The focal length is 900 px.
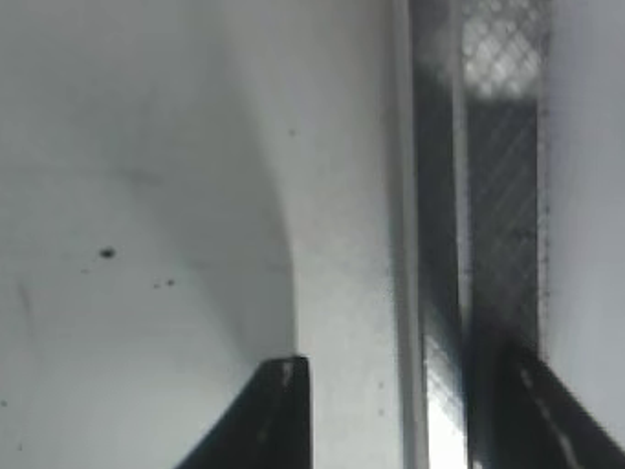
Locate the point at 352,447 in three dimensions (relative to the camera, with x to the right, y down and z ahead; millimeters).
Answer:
(5, 28, 119)

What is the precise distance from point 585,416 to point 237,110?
0.167 feet

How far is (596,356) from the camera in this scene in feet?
0.364

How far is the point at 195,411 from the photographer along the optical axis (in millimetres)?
118

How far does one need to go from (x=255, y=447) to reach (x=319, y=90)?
0.038 metres

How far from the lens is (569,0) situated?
94 millimetres

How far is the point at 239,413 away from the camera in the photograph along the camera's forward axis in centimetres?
10.2

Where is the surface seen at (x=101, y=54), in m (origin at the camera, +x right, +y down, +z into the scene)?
(-0.023, -0.020, 0.100)

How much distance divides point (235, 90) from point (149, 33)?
0.011 m

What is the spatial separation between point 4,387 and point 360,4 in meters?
0.065

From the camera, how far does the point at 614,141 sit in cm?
10.0

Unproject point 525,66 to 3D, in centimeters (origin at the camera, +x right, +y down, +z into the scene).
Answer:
(2.3, -1.8, 9.6)

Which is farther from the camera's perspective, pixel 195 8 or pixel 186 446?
pixel 186 446

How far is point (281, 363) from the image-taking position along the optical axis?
0.377ft

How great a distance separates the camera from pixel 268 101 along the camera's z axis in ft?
0.326

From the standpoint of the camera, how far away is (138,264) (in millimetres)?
110

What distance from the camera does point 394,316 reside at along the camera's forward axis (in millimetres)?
110

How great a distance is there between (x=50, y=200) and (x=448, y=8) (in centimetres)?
5.1
